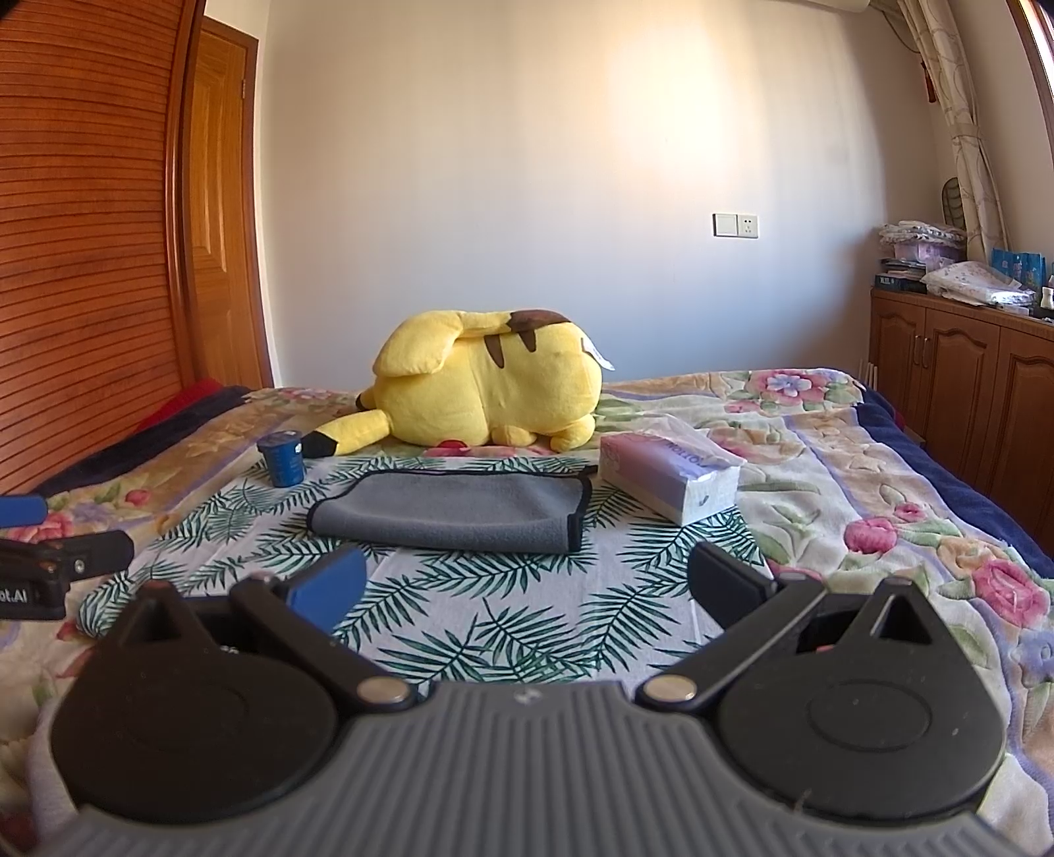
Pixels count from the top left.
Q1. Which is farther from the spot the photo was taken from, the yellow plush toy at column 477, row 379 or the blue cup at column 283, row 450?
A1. The yellow plush toy

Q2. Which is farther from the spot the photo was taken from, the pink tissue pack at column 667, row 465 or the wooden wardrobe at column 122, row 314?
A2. The wooden wardrobe

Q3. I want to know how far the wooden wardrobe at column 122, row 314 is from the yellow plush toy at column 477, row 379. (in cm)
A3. Approximately 74.6 cm

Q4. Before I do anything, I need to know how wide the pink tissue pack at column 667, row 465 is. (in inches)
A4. Approximately 3.9 in

